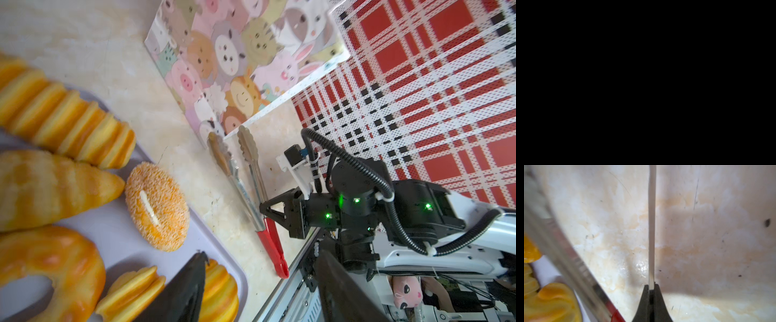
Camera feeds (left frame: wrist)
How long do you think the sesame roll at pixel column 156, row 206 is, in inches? 4.4
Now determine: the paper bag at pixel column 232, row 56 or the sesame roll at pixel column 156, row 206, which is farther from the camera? paper bag
